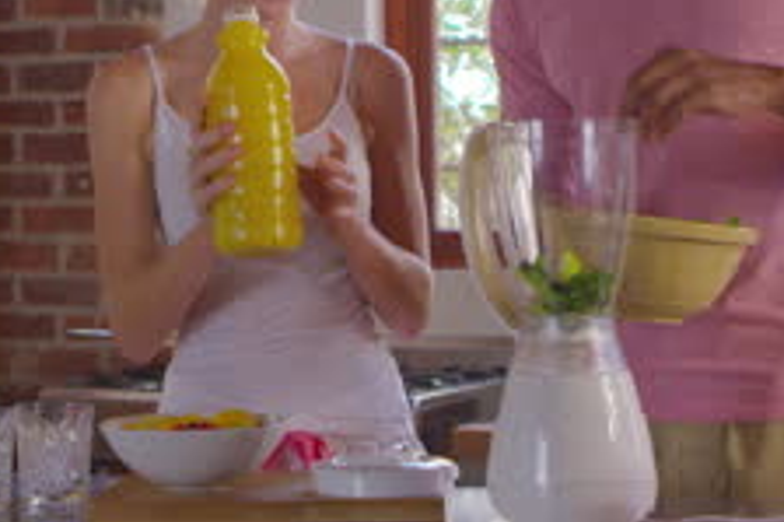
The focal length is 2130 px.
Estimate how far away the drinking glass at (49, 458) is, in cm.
185.1
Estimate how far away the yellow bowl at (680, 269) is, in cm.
168.8
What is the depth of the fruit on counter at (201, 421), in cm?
191.2
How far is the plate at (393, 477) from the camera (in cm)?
180.4
